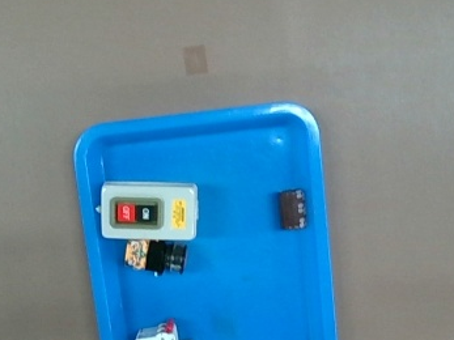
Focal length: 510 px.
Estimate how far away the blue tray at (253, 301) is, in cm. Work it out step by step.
True span ~ 26.2 cm
Opposite edges: (91, 273), (329, 245)
Span in the image = sqrt((329 - 91)**2 + (273 - 245)**2) = 240 px
Depth = focal length * true span / span in the image = 510 * 26.2 / 240 = 55.7 cm
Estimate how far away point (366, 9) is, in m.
0.55
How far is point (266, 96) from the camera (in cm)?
56.0
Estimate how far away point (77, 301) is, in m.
0.59
